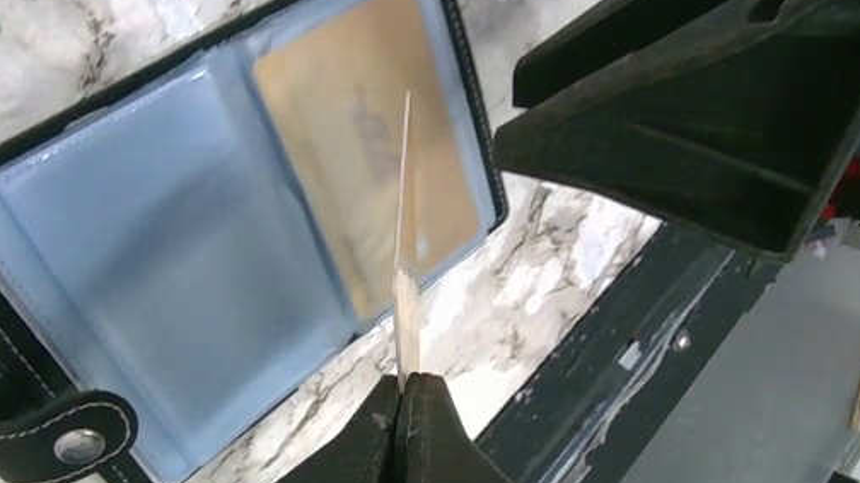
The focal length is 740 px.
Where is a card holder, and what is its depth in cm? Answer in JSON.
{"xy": [151, 246], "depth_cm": 17.6}
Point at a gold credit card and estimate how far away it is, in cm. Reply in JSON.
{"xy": [337, 79], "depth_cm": 19.7}
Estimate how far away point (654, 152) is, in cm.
18.4
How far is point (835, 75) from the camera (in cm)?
15.2
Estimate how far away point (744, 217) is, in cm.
18.6
